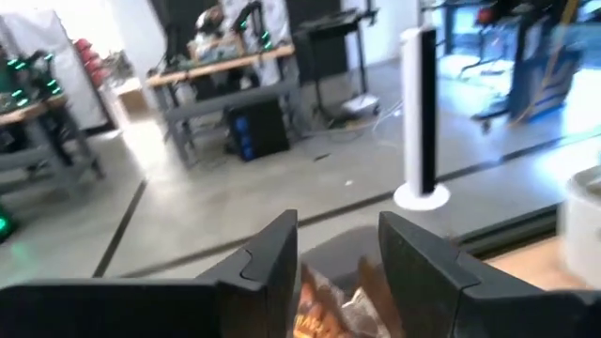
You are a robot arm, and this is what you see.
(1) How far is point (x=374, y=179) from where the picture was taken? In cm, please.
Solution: roughly 200.4 cm
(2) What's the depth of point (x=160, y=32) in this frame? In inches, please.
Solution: roughly 156.4 in
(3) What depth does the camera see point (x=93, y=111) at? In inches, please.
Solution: roughly 151.0 in
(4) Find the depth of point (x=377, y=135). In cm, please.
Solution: roughly 260.9 cm
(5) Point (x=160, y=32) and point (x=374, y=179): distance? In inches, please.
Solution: roughly 141.9 in
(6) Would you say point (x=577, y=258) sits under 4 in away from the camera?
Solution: no
